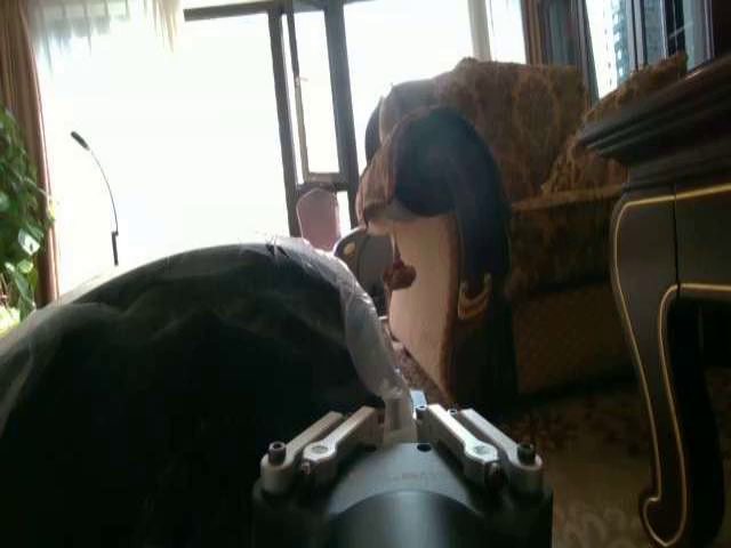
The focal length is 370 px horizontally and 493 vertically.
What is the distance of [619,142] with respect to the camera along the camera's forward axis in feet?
1.785

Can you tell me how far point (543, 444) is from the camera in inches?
34.62

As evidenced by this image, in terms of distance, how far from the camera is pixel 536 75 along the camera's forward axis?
1647 millimetres

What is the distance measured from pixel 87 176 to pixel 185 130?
807 millimetres

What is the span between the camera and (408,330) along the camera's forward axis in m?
1.403

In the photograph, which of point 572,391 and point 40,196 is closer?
point 572,391

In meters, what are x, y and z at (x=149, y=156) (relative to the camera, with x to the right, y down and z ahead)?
(-1.813, -0.779, 3.103)

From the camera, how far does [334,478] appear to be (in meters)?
0.137

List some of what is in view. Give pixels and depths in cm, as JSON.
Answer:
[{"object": "trash bin", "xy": [171, 377], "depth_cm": 21.3}]

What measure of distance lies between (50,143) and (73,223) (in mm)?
529

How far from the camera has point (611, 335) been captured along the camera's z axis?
1.060 m

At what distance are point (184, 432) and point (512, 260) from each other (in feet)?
3.023

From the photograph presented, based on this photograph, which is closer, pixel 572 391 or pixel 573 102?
pixel 572 391

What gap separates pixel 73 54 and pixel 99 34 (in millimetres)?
236

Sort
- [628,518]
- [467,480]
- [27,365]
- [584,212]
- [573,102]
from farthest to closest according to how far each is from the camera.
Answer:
[573,102] → [584,212] → [628,518] → [27,365] → [467,480]

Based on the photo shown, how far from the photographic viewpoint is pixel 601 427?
0.903m

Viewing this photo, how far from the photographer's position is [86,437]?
0.194 meters

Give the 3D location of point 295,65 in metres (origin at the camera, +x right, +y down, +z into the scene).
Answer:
(-0.624, -1.414, 3.253)
